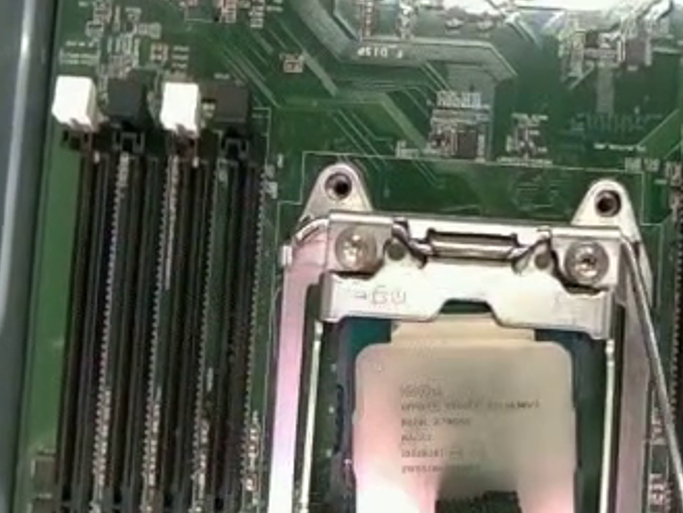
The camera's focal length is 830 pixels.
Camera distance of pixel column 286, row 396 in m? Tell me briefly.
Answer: Pixel column 286, row 396 sits 0.170m from the camera.
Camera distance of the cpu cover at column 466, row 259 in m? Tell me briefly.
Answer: The cpu cover at column 466, row 259 sits 0.164m from the camera.
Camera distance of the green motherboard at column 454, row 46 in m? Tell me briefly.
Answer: The green motherboard at column 454, row 46 sits 0.169m from the camera.
